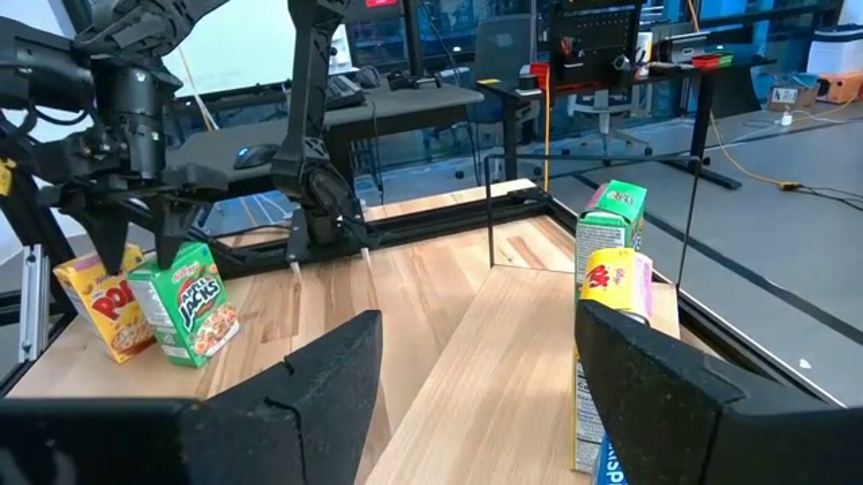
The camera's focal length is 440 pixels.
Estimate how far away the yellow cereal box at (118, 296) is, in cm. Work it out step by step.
Actual size ~ 12.5 cm
Edge pixels: (93, 254), (147, 345)
Apparent size = sqrt((147 - 93)**2 + (345 - 254)**2) = 106 px
Distance = focal length * actual size / apparent size = 440 * 12.5 / 106 = 51.9 cm
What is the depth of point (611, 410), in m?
0.087
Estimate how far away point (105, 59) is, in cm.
42.1
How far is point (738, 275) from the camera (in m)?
2.027
